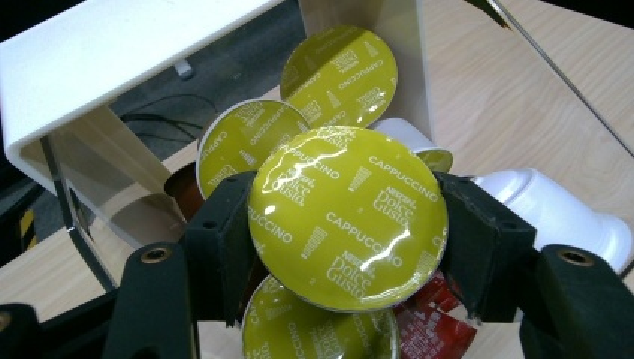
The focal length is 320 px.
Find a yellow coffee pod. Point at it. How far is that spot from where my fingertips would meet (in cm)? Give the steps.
Where the fingertips would meet: pixel (346, 198), depth ≈ 11.2 cm
Yellow coffee pod: pixel (349, 210), depth ≈ 8.2 cm
Ahead = object depth - fingertip depth = 8.2 - 11.2 = -3.0 cm
Right of the fingertips ≈ -0.2 cm
Down from the fingertips ≈ 0.1 cm
Distance = sqrt(ahead^2 + right^2 + down^2) = sqrt((-3.0)^2 + (-0.2)^2 + 0.1^2) = 3.0 cm
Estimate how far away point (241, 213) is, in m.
0.082
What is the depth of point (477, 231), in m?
0.074
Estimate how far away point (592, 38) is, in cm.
39.0
